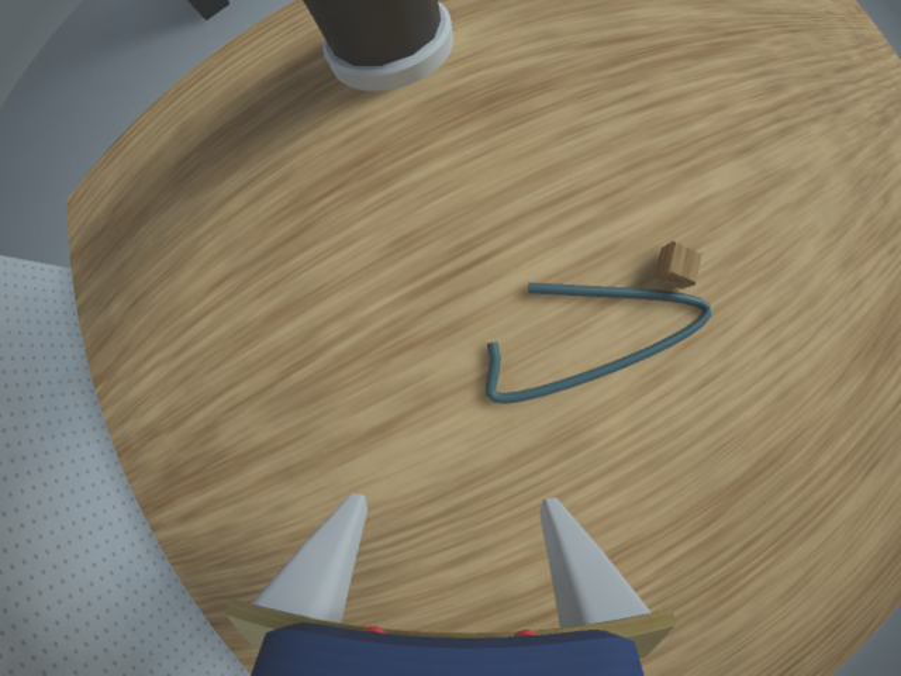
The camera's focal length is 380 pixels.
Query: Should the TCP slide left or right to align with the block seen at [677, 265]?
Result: I'd say right.
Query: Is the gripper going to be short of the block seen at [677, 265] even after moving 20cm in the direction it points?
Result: No.
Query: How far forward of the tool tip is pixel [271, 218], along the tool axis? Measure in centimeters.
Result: 12.9cm ahead.
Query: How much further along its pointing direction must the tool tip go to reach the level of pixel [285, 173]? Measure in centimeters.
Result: 14.0cm.
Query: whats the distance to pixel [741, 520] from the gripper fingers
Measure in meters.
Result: My estimate: 0.214m.
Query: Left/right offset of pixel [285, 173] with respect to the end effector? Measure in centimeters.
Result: Looks like 11.3cm left.
